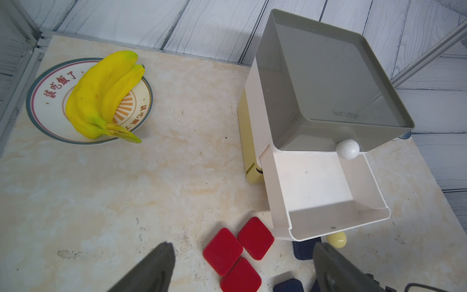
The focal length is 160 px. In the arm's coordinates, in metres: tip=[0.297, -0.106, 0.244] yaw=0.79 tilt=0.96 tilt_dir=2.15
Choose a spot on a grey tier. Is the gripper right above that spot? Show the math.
Grey tier: pixel (328, 83)
Spot straight below the gripper: (202, 243)
Offset right in the image ≈ 0.139 m
Offset up in the image ≈ 0.192 m
Image right, in the arm's axes = (cos(yaw), sin(yaw)) = (cos(0.79), sin(0.79)) = (0.704, 0.710)
Image up, in the arm's axes = (-sin(yaw), cos(yaw)) = (-0.710, 0.704)
Move = offset right × image right + offset up × image up = 0.139 × (0.704, 0.710) + 0.192 × (-0.710, 0.704) = (-0.038, 0.234) m
Target = tip + move = (0.297, -0.106) + (-0.038, 0.234) = (0.259, 0.128) m
Length of the move = √((-0.038)² + 0.234²) = 0.237 m
Lined up (within 0.02 m)? 0.237 ≥ 0.02, so no
